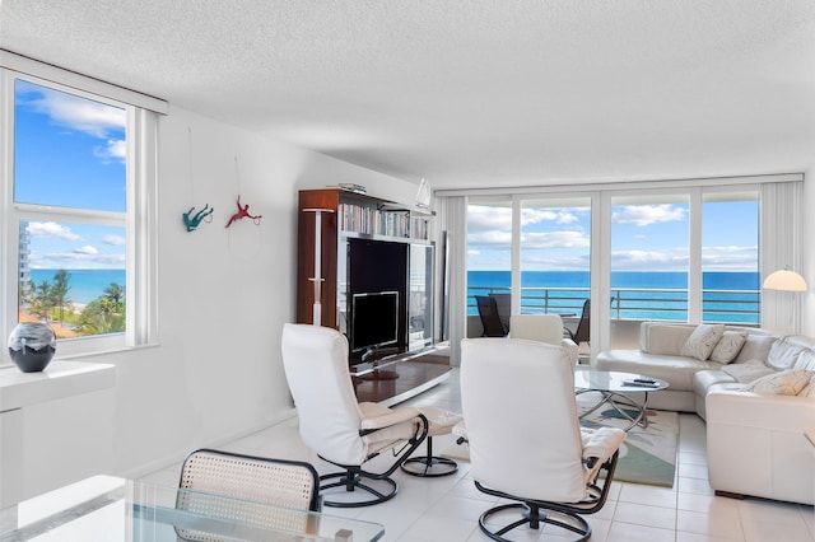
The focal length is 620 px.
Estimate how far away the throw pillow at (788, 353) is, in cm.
543.4
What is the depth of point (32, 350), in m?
2.811
